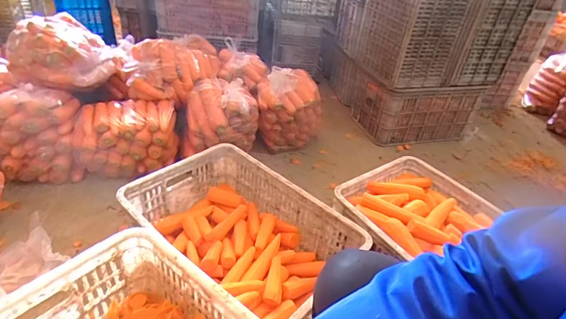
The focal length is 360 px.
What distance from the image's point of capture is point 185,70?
1.394 meters

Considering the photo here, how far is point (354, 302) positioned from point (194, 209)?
29.11 inches

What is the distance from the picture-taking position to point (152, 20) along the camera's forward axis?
214.2cm

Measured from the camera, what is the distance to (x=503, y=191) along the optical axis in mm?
1473

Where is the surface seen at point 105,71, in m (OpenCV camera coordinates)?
(-0.659, -0.326, 1.317)

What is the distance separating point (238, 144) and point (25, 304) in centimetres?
87.4

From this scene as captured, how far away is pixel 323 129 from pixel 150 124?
75.0 cm

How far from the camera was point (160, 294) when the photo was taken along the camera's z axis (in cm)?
76.2

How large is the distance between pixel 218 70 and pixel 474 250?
1.394 m

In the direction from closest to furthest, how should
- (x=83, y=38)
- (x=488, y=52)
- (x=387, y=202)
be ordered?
(x=387, y=202) → (x=83, y=38) → (x=488, y=52)

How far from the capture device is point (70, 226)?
3.529ft

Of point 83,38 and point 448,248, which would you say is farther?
point 83,38

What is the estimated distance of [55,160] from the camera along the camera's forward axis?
1232mm

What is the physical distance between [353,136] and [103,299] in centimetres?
125.0

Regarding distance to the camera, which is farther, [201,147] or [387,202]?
[201,147]

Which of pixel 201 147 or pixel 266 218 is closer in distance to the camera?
pixel 266 218

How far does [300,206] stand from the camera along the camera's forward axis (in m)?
0.916

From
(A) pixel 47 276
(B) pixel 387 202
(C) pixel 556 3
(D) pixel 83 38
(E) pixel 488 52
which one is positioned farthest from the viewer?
(C) pixel 556 3

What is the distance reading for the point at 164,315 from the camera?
2.206 ft

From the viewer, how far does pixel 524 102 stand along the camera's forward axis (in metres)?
2.195

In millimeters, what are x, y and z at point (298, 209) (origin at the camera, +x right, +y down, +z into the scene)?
(40, 132, 931)

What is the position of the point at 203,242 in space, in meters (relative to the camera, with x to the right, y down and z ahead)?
(-0.203, 0.211, 0.904)

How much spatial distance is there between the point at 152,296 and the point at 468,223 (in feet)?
2.513
